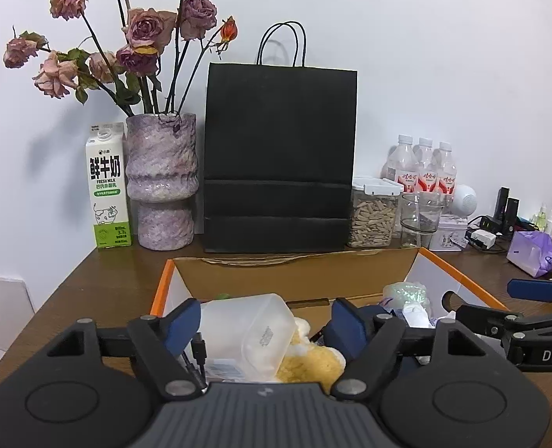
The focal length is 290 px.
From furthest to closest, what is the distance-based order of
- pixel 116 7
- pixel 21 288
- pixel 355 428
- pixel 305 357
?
1. pixel 21 288
2. pixel 116 7
3. pixel 305 357
4. pixel 355 428

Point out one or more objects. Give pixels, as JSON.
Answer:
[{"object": "clear plastic tub", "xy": [246, 328]}]

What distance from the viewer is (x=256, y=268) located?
337 millimetres

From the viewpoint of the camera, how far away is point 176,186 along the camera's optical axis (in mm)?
467

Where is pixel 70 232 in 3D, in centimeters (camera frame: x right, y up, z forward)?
(-49.5, -1.7, 57.7)

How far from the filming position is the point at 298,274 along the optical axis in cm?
35.0

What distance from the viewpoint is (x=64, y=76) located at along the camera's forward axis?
0.973 feet

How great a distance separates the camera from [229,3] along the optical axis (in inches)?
18.55

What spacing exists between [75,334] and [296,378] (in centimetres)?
15.5

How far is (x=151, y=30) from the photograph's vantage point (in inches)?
11.88

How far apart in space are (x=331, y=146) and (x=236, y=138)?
0.162 m

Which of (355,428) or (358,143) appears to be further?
(358,143)

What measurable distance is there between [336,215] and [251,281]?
0.240 m

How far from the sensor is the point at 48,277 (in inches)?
23.71

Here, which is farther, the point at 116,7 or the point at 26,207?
the point at 26,207

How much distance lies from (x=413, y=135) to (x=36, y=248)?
3.248 feet

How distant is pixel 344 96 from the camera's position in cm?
45.3

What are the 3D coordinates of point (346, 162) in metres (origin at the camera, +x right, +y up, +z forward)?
(0.123, 0.107, 0.489)
